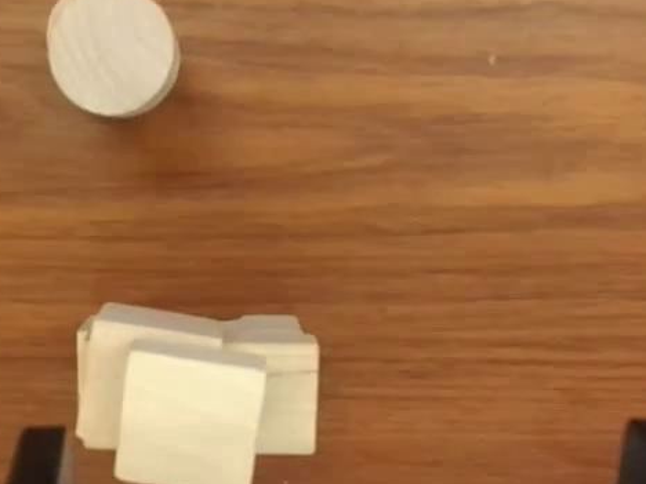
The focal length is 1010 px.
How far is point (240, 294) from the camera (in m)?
0.304
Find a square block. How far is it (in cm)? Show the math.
Position in the image: (193, 385)
Endpoints: (122, 408), (259, 428)
Size in the image = √((259 - 122)² + (428 - 408)²) = 138 px
True size ≈ 3.2 cm
Distance = focal length · true size / size in the image = 1010 · 3.2 / 138 = 23.4 cm
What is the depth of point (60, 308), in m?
0.309
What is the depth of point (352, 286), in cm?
30.1
